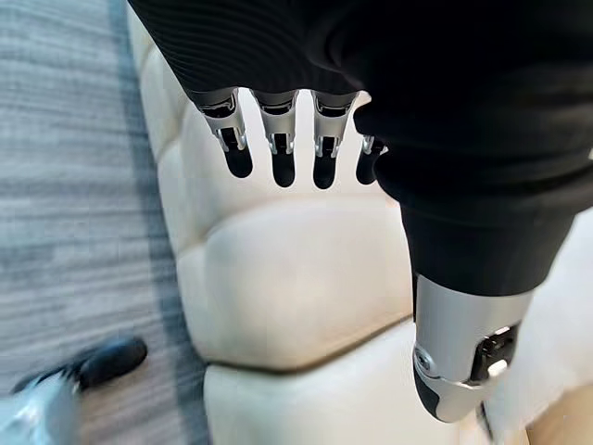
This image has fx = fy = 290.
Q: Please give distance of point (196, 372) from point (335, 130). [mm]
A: About 612 mm
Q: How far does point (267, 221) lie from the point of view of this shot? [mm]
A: About 312 mm
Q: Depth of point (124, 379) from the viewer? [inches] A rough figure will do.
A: About 21 in
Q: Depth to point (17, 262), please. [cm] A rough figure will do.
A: About 48 cm
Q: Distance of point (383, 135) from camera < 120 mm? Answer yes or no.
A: Yes
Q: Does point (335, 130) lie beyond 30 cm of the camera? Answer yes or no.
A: No
